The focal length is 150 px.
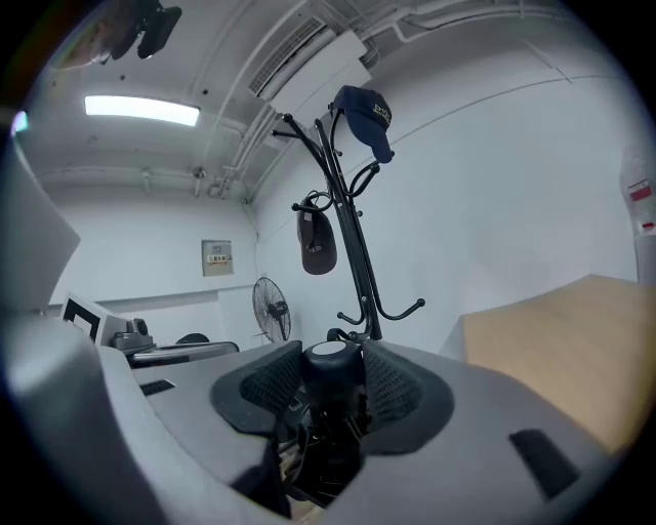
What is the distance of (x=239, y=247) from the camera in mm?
2485

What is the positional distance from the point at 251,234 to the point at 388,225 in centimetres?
250.0

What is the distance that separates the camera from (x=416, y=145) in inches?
37.52

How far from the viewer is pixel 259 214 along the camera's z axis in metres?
2.631

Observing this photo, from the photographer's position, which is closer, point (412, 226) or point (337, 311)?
point (412, 226)

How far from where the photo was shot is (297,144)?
1870 millimetres

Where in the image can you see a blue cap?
(367, 118)

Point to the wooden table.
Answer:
[554,338]

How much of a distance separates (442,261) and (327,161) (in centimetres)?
95.6

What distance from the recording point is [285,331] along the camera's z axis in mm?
1797

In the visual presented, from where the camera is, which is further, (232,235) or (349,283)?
(232,235)

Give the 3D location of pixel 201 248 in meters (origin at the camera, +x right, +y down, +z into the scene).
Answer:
(-2.001, -0.245, 1.997)

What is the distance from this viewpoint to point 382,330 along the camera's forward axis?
1.224 meters

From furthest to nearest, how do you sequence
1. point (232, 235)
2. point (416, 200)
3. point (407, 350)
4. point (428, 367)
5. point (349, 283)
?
point (232, 235) → point (349, 283) → point (416, 200) → point (407, 350) → point (428, 367)

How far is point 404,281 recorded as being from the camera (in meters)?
1.098

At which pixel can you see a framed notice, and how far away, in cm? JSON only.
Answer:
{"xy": [216, 257], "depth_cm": 215.7}

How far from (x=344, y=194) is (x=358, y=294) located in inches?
10.61

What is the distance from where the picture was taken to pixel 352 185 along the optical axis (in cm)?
42.5

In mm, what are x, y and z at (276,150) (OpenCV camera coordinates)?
(-819, -1726, 1966)

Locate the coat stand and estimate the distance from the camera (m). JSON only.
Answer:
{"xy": [354, 246], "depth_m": 0.393}

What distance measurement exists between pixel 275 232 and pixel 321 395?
7.952 ft
